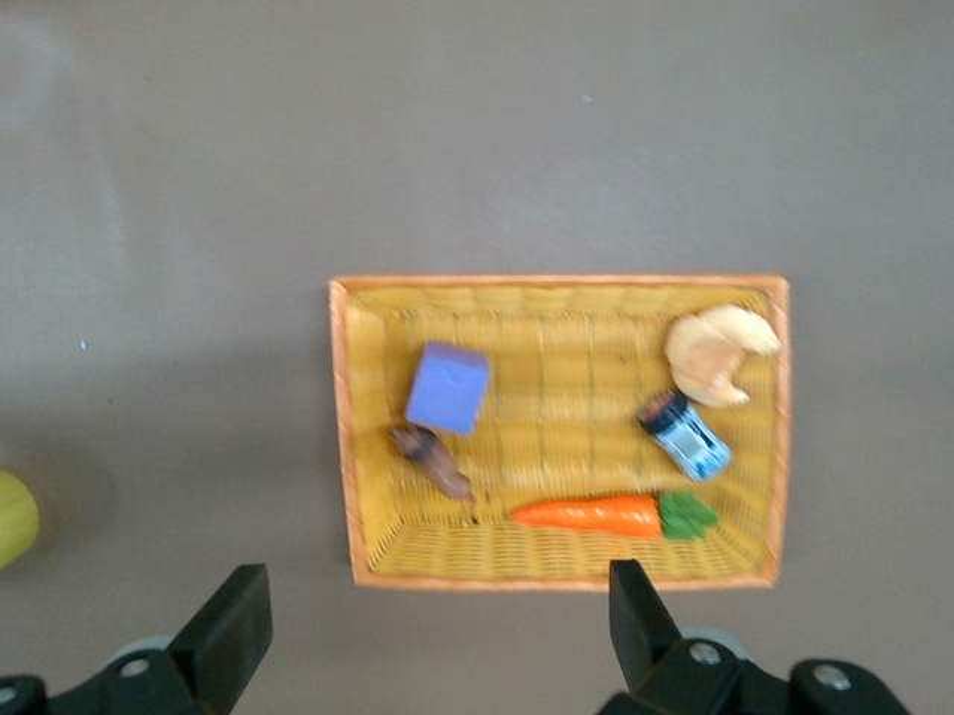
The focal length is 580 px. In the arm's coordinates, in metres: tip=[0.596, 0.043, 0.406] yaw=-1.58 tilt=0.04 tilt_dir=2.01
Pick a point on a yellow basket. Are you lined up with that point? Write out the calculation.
Yellow basket: pixel (571, 343)
Where the gripper would land: (479, 376)
Offset right in the image: about 0.087 m
Offset up in the image: about 0.021 m
Image right, in the arm's axes = (cos(yaw), sin(yaw)) = (cos(-1.58), sin(-1.58)) = (-0.009, -1.000)
Image up, in the arm's axes = (-sin(yaw), cos(yaw)) = (1.000, -0.009)
Move = offset right * image right + offset up * image up = 0.087 * (-0.009, -1.000) + 0.021 * (1.000, -0.009) = (0.020, -0.087) m
Goal = tip + move = (0.596, 0.043) + (0.020, -0.087) = (0.616, -0.044) m
Length of the move = sqrt(0.020^2 + (-0.087)^2) = 0.089 m
Lined up (within 0.02 m)? 0.089 >= 0.02, so no
